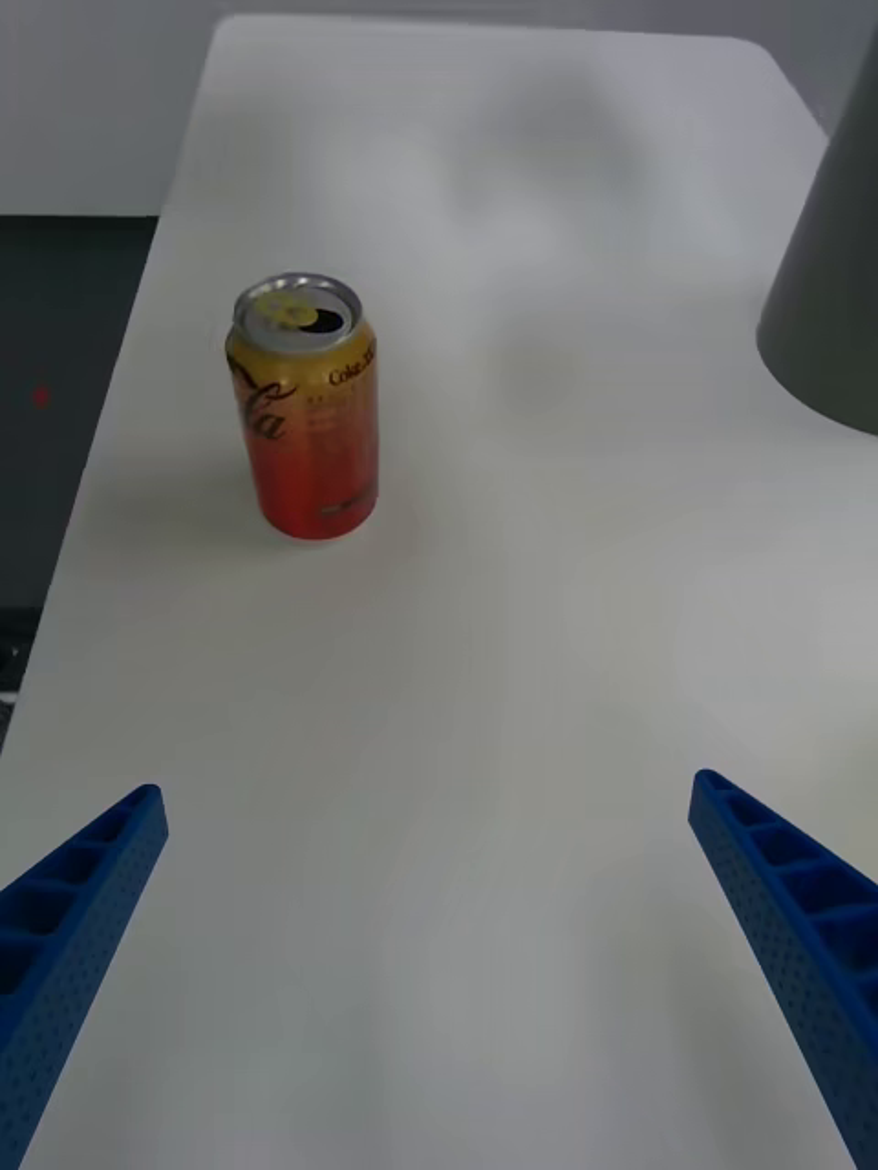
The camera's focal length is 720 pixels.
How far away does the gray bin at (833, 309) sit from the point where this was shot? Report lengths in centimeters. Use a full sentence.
Looking through the camera, the gray bin at (833, 309) is about 43.1 cm away.
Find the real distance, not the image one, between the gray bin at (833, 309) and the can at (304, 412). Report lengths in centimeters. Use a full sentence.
The distance separating the gray bin at (833, 309) and the can at (304, 412) is roughly 33.6 cm.
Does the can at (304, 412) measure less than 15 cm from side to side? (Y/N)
Y.
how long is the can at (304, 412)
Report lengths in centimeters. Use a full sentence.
The length of the can at (304, 412) is about 12.9 cm.
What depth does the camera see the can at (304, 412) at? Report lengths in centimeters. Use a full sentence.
The estimated depth of the can at (304, 412) from the camera is 30.6 cm.
